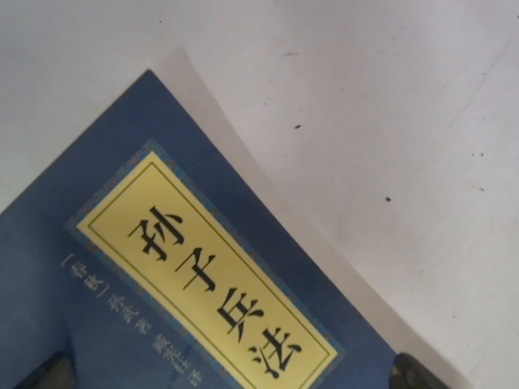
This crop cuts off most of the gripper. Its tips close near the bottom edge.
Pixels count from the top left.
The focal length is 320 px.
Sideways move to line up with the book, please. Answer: 2.7 cm left
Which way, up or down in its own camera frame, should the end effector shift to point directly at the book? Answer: Up
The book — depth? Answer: 9.5 cm
